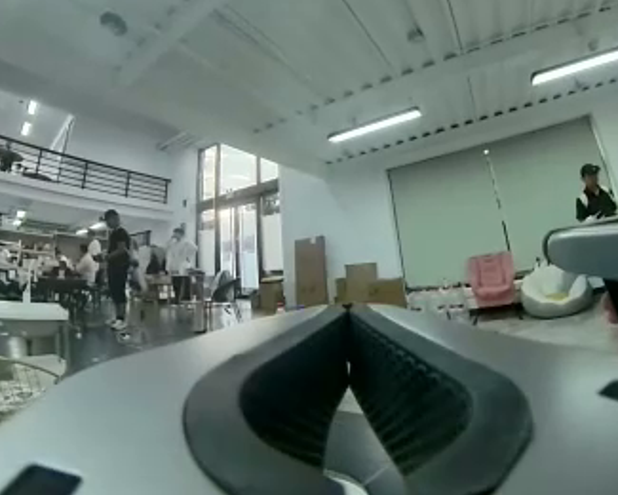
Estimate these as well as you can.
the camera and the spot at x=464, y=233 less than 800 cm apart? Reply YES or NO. YES.
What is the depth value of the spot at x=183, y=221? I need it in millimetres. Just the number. 6144
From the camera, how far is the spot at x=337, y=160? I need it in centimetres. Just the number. 499.7
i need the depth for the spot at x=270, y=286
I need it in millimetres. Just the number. 5732
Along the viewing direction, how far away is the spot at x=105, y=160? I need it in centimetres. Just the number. 530.2
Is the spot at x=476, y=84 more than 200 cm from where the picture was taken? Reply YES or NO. YES.
